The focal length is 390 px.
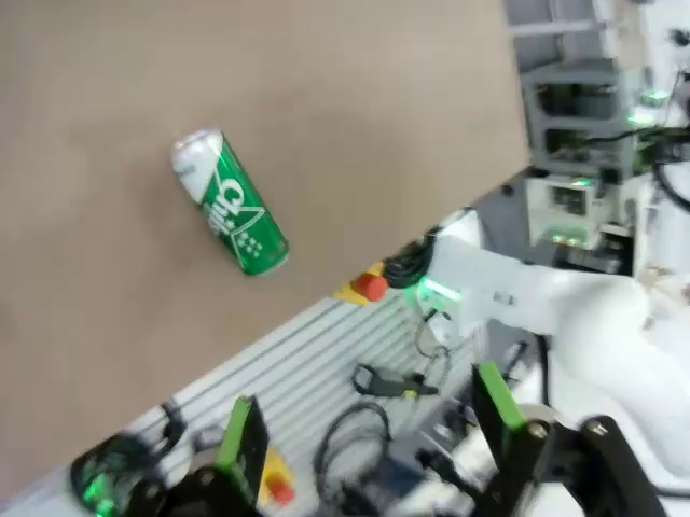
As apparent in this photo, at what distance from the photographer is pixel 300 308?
0.46m

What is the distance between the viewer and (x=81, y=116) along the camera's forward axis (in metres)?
0.26

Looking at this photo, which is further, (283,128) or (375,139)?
(375,139)

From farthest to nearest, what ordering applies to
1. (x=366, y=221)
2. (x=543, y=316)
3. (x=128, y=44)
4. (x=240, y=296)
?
(x=543, y=316), (x=366, y=221), (x=240, y=296), (x=128, y=44)

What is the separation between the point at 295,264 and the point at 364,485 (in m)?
0.64

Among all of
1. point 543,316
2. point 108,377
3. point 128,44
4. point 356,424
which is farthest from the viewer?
point 356,424

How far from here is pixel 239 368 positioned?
1.913 feet

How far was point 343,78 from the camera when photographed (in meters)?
0.41

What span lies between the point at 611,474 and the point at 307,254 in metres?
0.40

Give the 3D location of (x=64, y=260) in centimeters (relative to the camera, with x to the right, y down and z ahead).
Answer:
(-25.7, -1.7, 28.0)

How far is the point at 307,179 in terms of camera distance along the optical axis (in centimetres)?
42.0

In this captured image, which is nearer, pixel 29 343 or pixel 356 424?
pixel 29 343

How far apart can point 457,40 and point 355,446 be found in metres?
0.81

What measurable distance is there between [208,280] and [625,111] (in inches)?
104.99

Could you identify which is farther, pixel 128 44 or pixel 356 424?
pixel 356 424

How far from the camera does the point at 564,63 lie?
2.36 m

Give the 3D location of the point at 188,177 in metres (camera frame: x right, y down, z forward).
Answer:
(-0.141, -0.087, 0.305)

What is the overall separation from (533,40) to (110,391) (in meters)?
3.14

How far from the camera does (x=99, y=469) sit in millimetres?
434

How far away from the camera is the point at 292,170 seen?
405 mm

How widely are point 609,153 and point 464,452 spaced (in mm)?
2572

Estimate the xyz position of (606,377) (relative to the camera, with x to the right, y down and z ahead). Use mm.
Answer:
(371, 144, 474)

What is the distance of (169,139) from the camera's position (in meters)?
0.31
